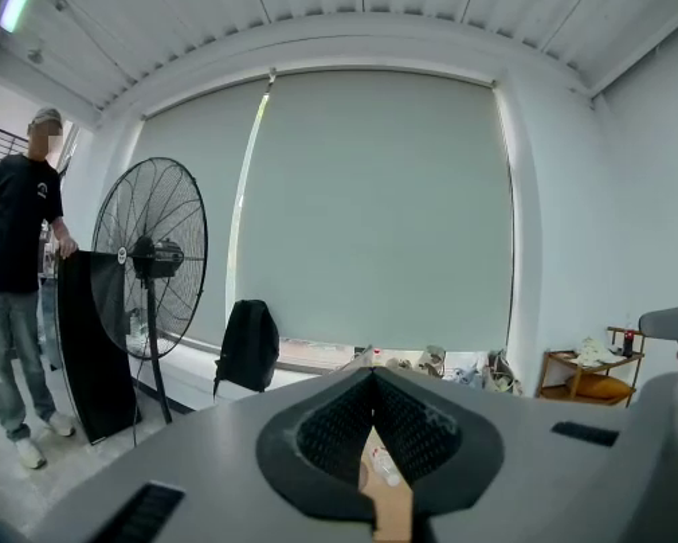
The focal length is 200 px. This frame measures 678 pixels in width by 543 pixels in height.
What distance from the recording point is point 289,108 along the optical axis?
3.954 feet

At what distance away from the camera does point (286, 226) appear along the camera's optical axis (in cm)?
116.9

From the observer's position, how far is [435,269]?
1025 millimetres

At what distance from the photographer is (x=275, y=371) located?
3.887 ft

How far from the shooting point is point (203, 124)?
1.340 m

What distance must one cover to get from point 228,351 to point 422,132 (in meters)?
1.707

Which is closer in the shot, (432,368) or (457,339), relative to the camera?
(432,368)

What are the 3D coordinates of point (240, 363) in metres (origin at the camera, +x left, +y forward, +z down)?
(0.529, 0.994, 0.482)

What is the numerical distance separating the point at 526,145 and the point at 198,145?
231.1cm

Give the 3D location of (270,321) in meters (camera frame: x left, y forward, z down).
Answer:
(0.366, 1.055, 0.265)

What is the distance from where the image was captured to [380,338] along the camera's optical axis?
42.04 inches

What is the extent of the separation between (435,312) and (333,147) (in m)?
1.149

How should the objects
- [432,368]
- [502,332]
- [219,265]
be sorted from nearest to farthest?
[432,368] < [502,332] < [219,265]

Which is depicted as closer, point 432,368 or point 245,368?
point 432,368

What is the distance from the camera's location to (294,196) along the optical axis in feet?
3.826

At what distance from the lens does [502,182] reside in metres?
0.969

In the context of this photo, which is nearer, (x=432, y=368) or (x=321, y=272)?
(x=432, y=368)

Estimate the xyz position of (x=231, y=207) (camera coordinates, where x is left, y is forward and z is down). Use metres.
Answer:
(0.702, 1.238, -0.408)

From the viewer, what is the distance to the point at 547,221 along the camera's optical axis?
73.0 centimetres

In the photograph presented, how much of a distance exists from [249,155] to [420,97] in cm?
123.1

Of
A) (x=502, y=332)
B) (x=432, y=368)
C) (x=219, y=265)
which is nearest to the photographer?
(x=432, y=368)

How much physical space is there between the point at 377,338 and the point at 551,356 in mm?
958

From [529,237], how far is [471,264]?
383 mm
